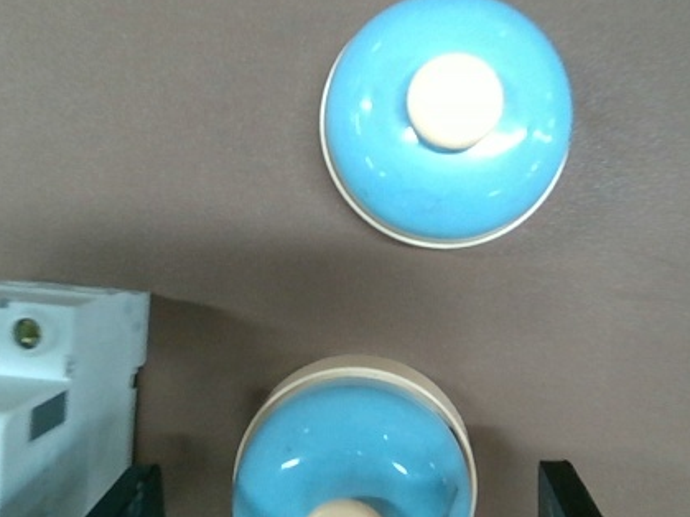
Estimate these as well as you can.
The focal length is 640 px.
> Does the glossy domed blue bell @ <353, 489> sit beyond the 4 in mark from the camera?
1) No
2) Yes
2) Yes
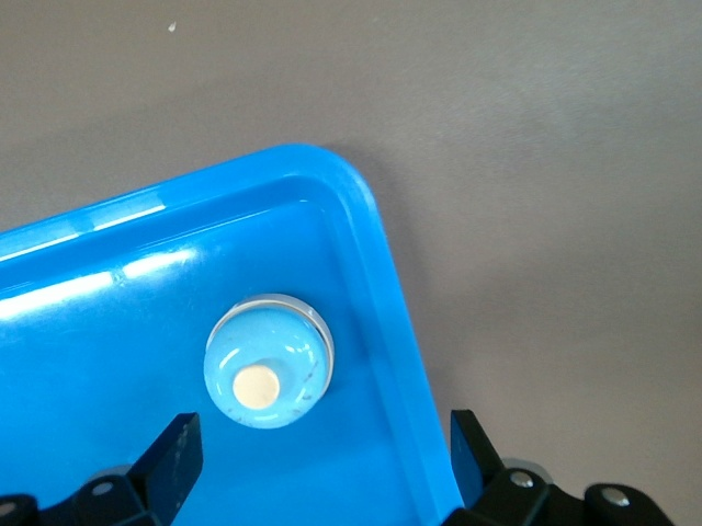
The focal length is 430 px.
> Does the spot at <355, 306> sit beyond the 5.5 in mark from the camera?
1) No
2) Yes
2) Yes
